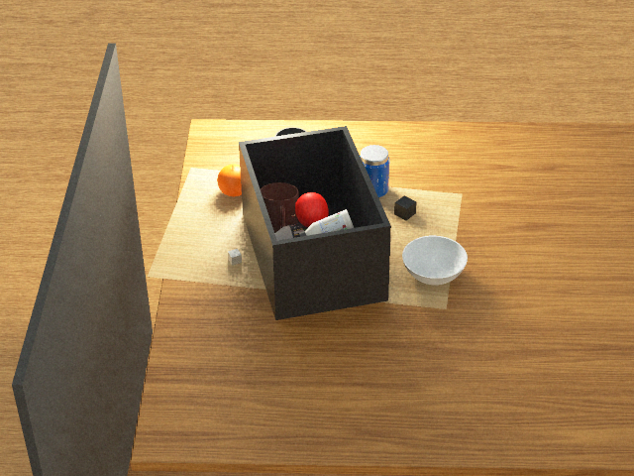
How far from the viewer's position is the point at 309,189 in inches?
124.02

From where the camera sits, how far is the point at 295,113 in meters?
4.901

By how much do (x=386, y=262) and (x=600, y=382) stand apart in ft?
1.716

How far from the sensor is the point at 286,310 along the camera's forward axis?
2875mm

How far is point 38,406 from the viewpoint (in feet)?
8.391

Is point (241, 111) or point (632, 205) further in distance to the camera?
point (241, 111)

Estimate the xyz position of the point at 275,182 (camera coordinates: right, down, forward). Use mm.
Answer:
(-98, -131, 3101)

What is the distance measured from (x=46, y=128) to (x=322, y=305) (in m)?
2.274

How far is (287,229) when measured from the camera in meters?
2.986

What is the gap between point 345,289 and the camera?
113.17 inches

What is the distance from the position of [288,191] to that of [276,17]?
247.0 centimetres

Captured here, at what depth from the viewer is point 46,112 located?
16.149 feet

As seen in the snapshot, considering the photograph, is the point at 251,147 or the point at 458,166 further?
the point at 458,166

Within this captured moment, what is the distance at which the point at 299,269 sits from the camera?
2.805 metres

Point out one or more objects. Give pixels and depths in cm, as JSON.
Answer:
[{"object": "cube", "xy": [405, 207], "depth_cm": 312.3}, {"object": "jar", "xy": [376, 167], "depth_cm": 314.6}]

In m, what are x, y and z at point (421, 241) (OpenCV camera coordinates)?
(0.243, 0.008, 3.016)

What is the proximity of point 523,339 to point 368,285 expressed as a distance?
0.360m

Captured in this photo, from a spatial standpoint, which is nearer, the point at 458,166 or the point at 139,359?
the point at 458,166
